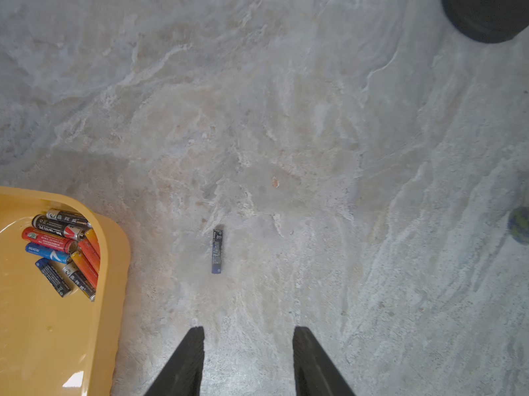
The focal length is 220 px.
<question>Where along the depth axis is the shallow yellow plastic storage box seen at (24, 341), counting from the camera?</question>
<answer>It's about 22.7 centimetres away.</answer>
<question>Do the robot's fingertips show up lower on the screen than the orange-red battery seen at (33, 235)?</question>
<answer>Yes.</answer>
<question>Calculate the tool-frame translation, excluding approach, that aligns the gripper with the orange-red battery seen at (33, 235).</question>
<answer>To center the orange-red battery seen at (33, 235) on the tool axis, the gripper moves 22.0 centimetres to the left and 3.6 centimetres down.</answer>
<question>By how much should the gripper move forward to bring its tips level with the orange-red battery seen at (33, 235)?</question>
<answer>The orange-red battery seen at (33, 235): 12.7 centimetres.</answer>
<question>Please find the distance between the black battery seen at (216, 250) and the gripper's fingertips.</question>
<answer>Approximately 14.2 centimetres.</answer>
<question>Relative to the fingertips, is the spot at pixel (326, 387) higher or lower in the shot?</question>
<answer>The spot at pixel (326, 387) is lower in the shot.</answer>
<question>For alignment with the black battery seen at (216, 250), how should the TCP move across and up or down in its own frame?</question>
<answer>The alignment correction needed for the black battery seen at (216, 250) in the end effector's frame is 3.5 centimetres to the left and 5.3 centimetres down.</answer>
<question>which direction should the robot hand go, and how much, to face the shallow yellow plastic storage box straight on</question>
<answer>It needs 23.0 centimetres to the left and 12.7 centimetres down.</answer>
